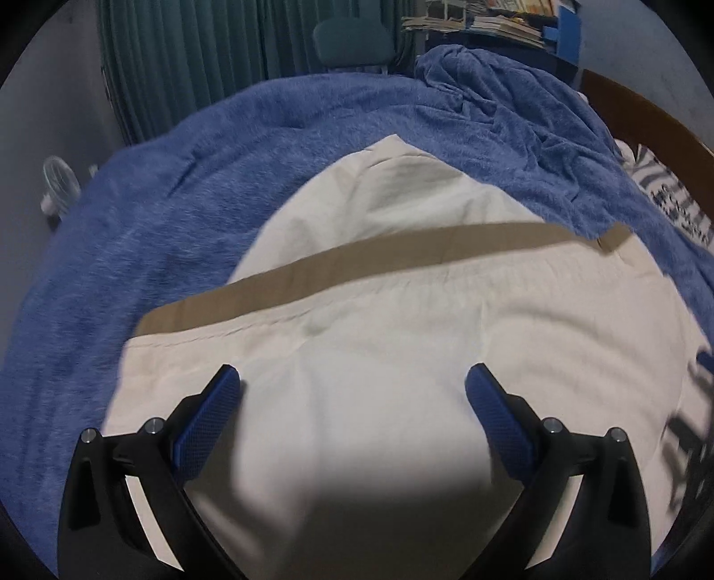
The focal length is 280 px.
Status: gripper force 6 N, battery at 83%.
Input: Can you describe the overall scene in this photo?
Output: A gripper with two dark fingers is held over a cream garment with a tan band, which is spread on a fuzzy blue blanket. Behind it are a greenish curtain, the back of a chair and a shelf stacked with books or papers. A black-and-white patterned item is partly visible at the right.
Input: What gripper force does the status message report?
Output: The reported gripper force is 6 N.
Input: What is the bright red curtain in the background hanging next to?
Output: The curtain is teal-green, not red; it hangs beside a grey wall.
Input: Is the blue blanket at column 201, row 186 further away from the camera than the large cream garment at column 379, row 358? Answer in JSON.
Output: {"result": true}
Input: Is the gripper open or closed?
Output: Open
